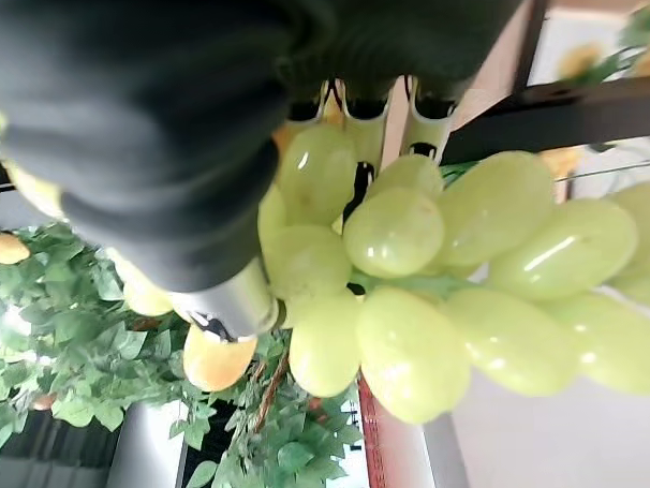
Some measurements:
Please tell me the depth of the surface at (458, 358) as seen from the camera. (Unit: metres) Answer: approximately 0.087 metres
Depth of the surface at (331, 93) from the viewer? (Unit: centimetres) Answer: approximately 20.5 centimetres
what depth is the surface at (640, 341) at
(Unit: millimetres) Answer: approximately 87 millimetres
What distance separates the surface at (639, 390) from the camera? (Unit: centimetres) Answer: approximately 8.8 centimetres
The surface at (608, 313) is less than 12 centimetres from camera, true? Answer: yes
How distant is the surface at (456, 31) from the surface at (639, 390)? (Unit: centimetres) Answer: approximately 9.8 centimetres
